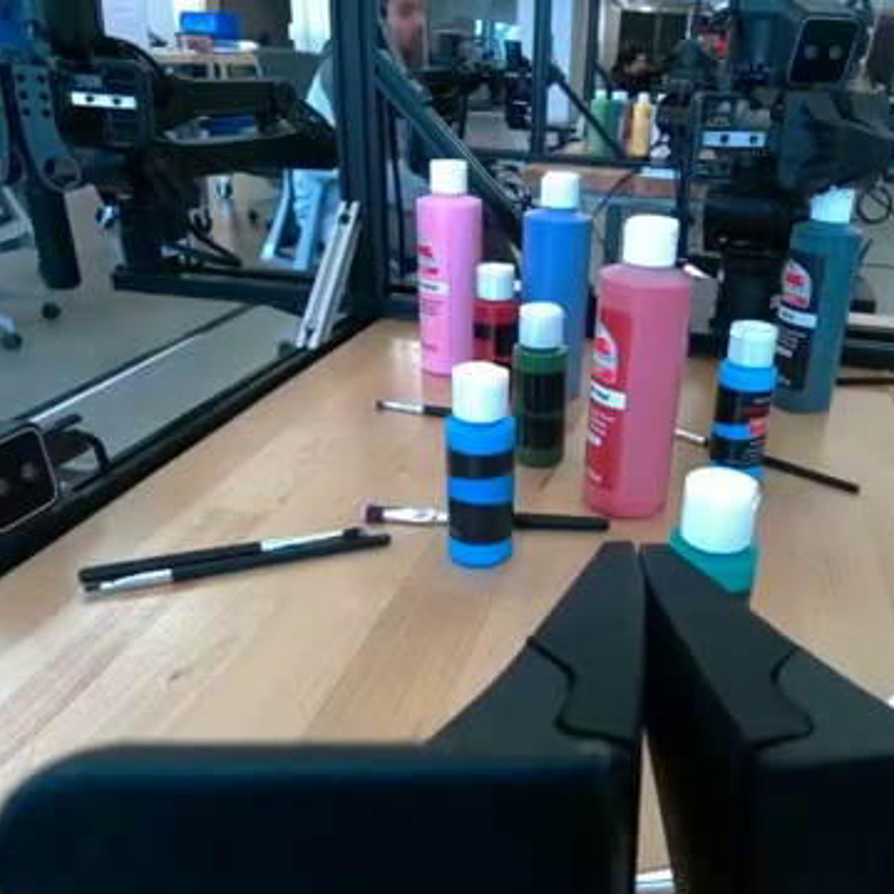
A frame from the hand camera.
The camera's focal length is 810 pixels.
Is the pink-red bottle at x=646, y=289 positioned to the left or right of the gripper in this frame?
right

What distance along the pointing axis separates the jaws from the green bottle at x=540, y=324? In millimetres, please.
380 millimetres

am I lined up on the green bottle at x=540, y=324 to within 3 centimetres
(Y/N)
N

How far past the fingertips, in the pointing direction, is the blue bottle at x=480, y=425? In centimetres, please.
26.4 centimetres

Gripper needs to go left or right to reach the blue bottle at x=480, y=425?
left

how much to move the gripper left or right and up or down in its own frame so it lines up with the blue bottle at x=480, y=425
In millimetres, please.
52 millimetres left, 72 millimetres down

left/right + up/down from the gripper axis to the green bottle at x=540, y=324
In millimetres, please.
28 millimetres left, 49 millimetres down

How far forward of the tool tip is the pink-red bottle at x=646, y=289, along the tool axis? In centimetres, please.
30.7 centimetres

